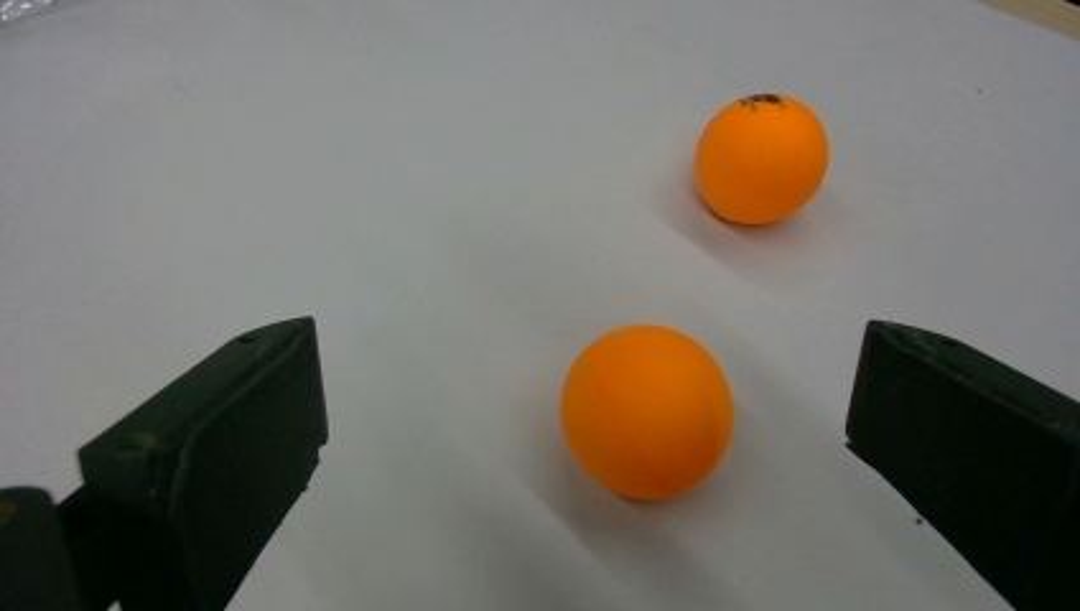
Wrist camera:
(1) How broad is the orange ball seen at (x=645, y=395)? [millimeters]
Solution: 37 millimeters
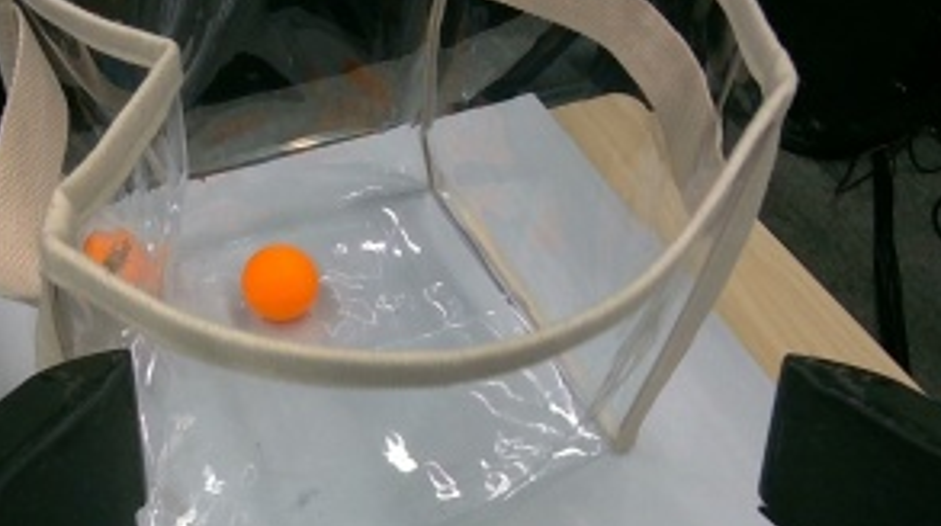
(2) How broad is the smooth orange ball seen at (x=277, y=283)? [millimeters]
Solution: 40 millimeters
